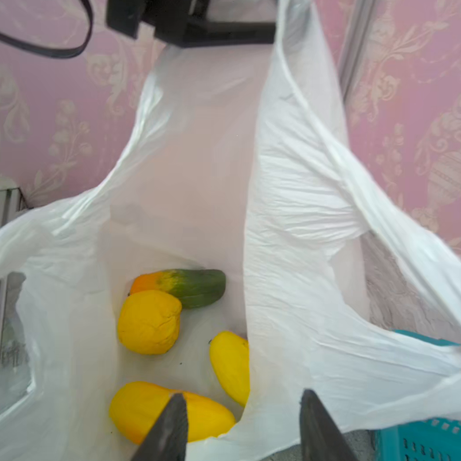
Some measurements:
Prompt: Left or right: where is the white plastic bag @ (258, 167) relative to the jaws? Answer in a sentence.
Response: Horizontally, the white plastic bag @ (258, 167) is offset from the gripper to the right.

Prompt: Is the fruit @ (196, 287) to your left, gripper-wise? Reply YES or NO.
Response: YES

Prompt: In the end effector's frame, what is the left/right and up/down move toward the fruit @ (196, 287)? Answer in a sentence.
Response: To center the fruit @ (196, 287) on the tool axis, the gripper moves 5.9 cm left and 13.7 cm down.

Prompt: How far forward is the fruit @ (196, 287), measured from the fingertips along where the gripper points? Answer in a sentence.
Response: To be level with the fruit @ (196, 287), the gripper must still advance 25.9 cm.

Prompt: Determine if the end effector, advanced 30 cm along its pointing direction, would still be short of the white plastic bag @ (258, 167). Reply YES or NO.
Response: NO

